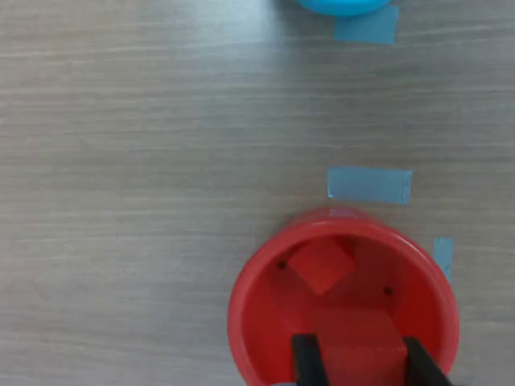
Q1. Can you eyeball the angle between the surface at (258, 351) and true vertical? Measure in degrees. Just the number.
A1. 1

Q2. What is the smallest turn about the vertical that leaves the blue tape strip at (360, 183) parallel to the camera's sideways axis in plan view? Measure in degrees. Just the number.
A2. 4

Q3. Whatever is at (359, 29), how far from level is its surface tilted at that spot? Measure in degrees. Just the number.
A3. 1

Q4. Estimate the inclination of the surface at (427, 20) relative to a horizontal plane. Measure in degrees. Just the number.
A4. 0

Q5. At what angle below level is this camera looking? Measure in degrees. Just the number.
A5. 78

